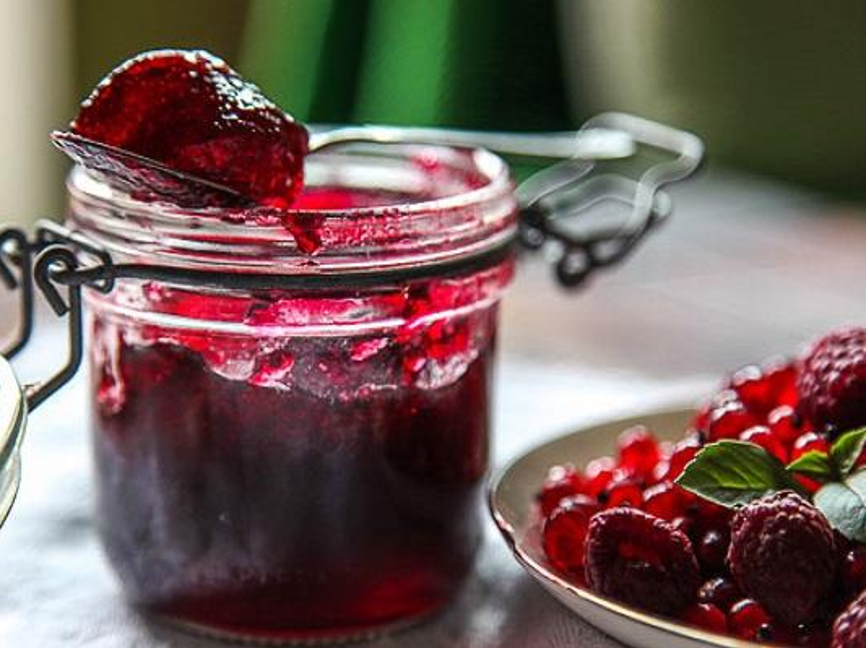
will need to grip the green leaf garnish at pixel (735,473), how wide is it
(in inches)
Maybe 0.5 inches.
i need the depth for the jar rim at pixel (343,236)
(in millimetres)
445 millimetres, roughly.
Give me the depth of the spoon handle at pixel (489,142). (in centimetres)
It's 55.3 centimetres away.
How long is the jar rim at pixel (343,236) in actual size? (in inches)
I'd guess 3.3 inches.
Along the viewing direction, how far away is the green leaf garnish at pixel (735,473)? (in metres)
The depth is 0.443 metres.
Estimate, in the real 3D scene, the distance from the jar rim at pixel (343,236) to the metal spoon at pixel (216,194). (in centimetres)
They're about 2.6 centimetres apart.
